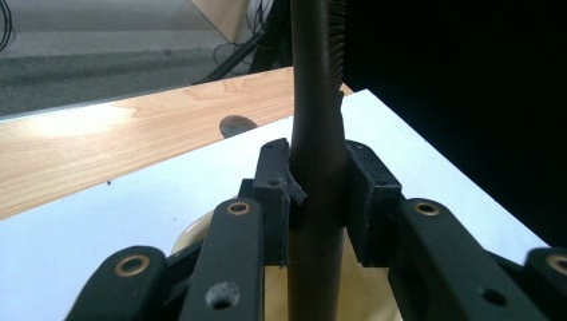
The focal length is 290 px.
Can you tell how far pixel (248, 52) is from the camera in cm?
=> Around 139.4 centimetres.
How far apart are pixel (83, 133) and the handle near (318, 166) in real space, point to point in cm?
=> Around 25.8 centimetres.
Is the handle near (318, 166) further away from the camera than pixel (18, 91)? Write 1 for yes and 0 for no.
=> 0
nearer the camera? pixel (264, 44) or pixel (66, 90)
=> Pixel (66, 90).
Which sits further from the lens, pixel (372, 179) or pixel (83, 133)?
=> Pixel (83, 133).
